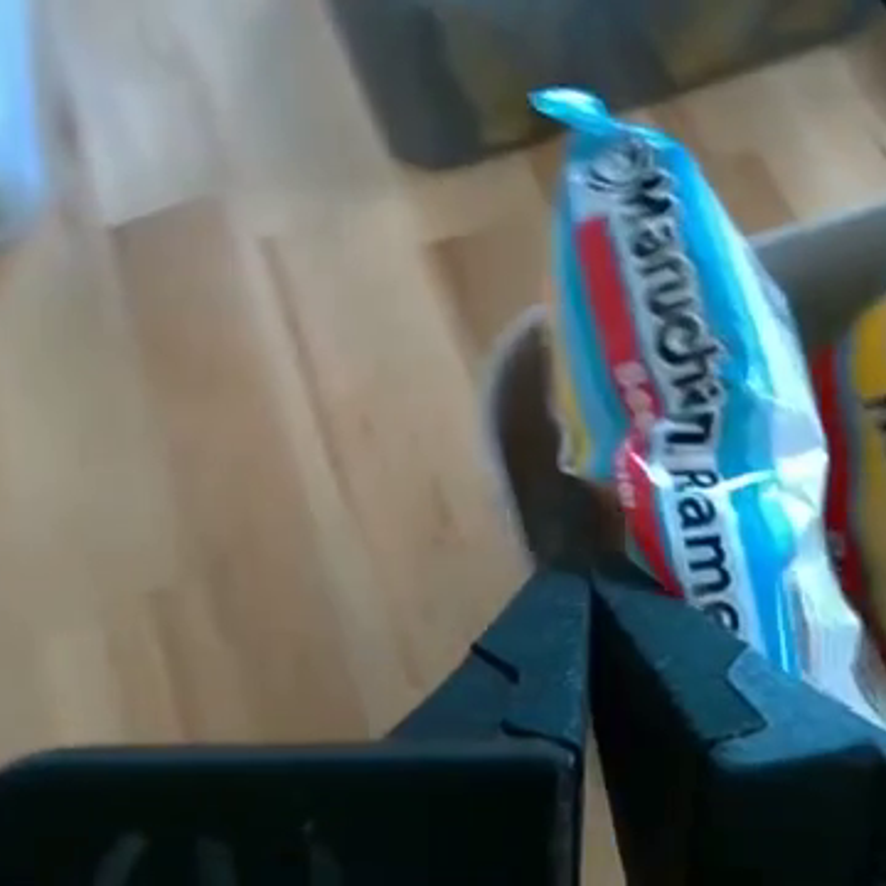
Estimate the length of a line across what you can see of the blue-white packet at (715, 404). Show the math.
True span ≈ 3.4 cm
Edge pixels: (560, 445), (807, 380)
Apparent span = sqrt((807 - 560)^2 + (445 - 380)^2) = 255 px
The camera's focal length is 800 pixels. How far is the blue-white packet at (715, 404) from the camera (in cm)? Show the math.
Distance = focal length * true span / apparent span = 800 * 3.4 / 255 = 10.7 cm
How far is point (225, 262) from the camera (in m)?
0.251
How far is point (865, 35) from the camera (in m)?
0.274
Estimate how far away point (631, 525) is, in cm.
9.8
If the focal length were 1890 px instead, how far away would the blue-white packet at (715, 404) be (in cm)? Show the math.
Distance = focal length * true span / apparent span = 1890 * 3.4 / 255 = 25.2 cm
